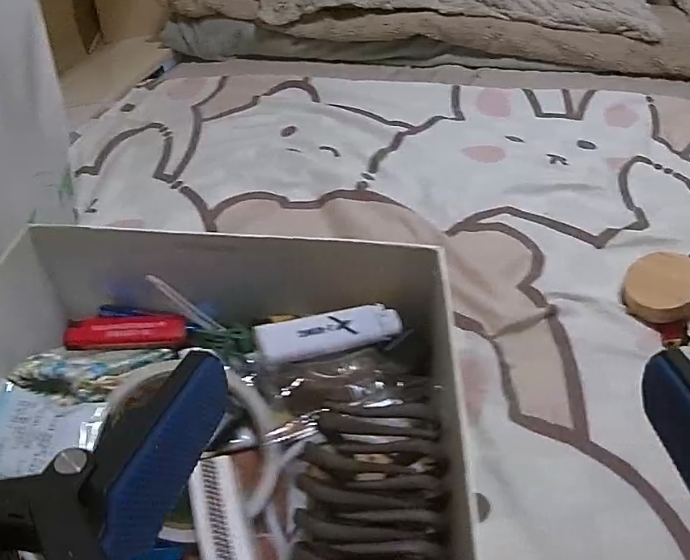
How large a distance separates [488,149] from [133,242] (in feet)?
1.291

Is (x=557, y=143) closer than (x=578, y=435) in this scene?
No

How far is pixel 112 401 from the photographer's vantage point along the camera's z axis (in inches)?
8.65

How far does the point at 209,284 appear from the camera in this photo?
28.4cm

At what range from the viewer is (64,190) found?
41.4 centimetres

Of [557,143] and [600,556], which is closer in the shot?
[600,556]

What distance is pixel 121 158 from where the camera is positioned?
53.7cm

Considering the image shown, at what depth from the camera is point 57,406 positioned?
8.37 inches

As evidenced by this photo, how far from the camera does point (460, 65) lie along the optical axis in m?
0.703

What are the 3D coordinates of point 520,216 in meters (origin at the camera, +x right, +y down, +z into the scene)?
(0.163, -0.058, 0.440)

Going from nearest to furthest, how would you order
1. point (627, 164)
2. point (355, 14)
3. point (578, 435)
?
point (578, 435) → point (627, 164) → point (355, 14)

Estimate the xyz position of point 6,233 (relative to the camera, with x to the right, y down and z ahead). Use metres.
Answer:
(-0.249, -0.023, 0.300)

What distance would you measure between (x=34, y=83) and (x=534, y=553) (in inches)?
19.09

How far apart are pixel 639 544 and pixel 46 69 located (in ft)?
1.825

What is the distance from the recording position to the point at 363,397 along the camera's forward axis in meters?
0.225

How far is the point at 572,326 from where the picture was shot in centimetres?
33.8

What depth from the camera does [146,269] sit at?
0.282 m

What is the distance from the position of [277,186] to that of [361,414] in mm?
334

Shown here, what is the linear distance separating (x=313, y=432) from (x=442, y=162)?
0.371 metres

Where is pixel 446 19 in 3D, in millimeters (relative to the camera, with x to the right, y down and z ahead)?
(146, -393, 666)

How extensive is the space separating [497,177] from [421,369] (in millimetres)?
292

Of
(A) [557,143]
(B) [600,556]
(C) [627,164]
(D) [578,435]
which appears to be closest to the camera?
(B) [600,556]

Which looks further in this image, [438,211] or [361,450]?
[438,211]
